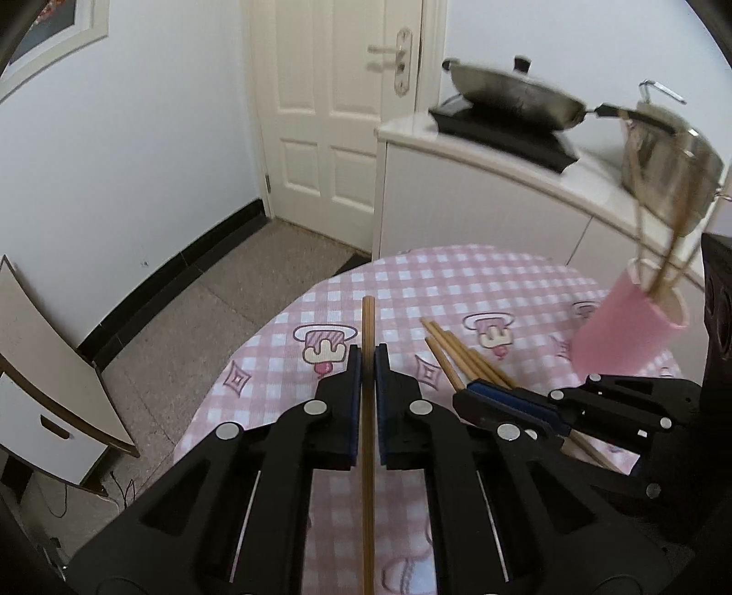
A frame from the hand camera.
depth check: the surface at x=403, y=212 vs the surface at x=419, y=168, which is farther
Format: JSON

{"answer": "surface at x=403, y=212"}

What is the true 3D distance from the surface at x=207, y=278 to the surface at x=403, y=212? [centimeters] Format: JSON

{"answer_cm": 113.6}

In this image, is the surface at x=235, y=275 over 70 centimeters away from the camera? Format: JSON

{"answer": true}

How far does the camera sit from the surface at x=307, y=57? [centimeters] Format: JSON

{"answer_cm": 86.0}

What's the depth of the surface at x=402, y=448 in this frame? [centimeters] Format: JSON

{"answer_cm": 6.7}

Looking at this photo, what's the depth of the surface at x=402, y=491? [centimeters] Format: JSON

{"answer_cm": 14.9}

Camera-to-surface at x=207, y=278 range? [centimeters] Format: JSON

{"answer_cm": 125.8}

